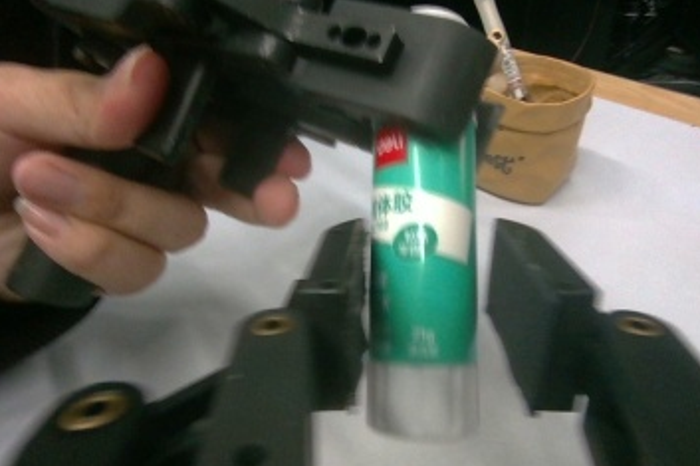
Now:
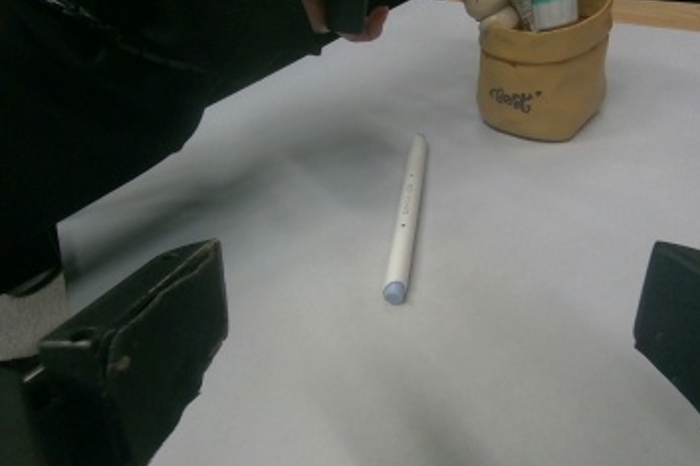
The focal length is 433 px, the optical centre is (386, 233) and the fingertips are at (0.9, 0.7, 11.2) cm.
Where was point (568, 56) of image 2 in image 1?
[552, 129]
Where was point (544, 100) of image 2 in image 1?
[525, 165]
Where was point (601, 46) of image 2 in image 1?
[580, 123]
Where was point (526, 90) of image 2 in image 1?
[510, 153]
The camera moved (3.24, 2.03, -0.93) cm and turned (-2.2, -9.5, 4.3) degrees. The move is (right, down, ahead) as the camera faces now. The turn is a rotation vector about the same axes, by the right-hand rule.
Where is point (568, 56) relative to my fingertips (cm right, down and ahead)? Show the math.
Same point in image 1: (552, 129)
Lens distortion: small
Corrected for the turn = (552, 129) rotated by (2.2, 9.5, -4.3) degrees = (633, 86)
Parallax in x = 633 - 568 = 65 px
Pixels from centre = 633 - 386 = 247 px
Depth = (focal length * move right - pixels from centre * move ahead) / parallax = (433 * 3.24 - 247 * (-0.93)) / 65 = (1402.92 - (-229.71)) / 65 = 1632.63 / 65 = 25.1 cm
Right of the camera: about 10.7 cm
Down from the camera: about -10.4 cm
From the fingertips = (right, down, depth) - fingertips = (10.7, -10.4, 25.1) - (0.9, 0.7, 11.2) = (9.8, -11.1, 13.9) cm
Would closing now pinch that exact spot? no
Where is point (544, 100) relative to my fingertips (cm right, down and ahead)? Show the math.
Same point in image 1: (525, 165)
Lens distortion: small
Corrected for the turn = (525, 165) rotated by (2.2, 9.5, -4.3) degrees = (604, 128)
Parallax in x = 604 - 544 = 60 px
Pixels from centre = 604 - 386 = 218 px
Depth = (focal length * move right - pixels from centre * move ahead) / parallax = (433 * 3.24 - 218 * (-0.93)) / 60 = (1402.92 - (-202.74)) / 60 = 1605.66 / 60 = 26.8 cm
Right of the camera = (x - centre x) * depth / focal length = (544 - 386) * 26.8 / 433 = 9.8 cm
Down from the camera = (y - centre y) * depth / focal length = (100 - 233) * 26.8 / 433 = -8.2 cm
From the fingertips = (right, down, depth) - fingertips = (9.8, -8.2, 26.8) - (0.9, 0.7, 11.2) = (8.9, -8.9, 15.6) cm
Would closing now pinch that exact spot? no
